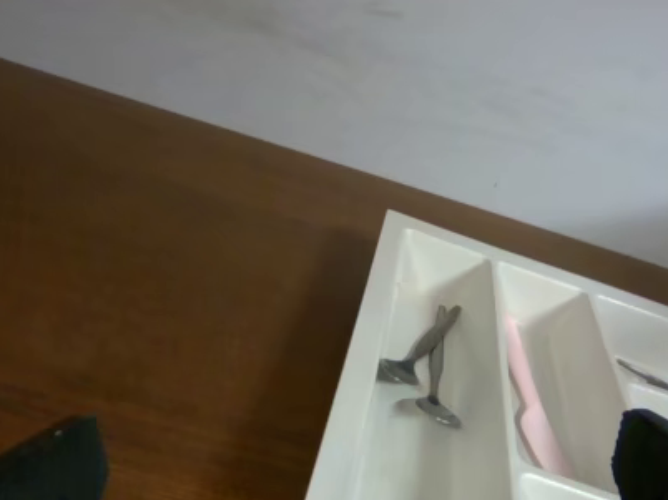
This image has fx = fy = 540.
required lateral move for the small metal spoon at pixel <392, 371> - Right.
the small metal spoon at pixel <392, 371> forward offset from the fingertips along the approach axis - 21.2cm.
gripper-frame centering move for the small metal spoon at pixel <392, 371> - 1.9cm to the right, then 15.4cm down.
